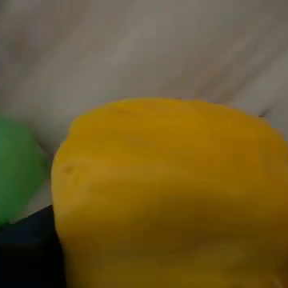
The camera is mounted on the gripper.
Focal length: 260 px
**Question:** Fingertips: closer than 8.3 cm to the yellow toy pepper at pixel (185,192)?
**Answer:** Yes.

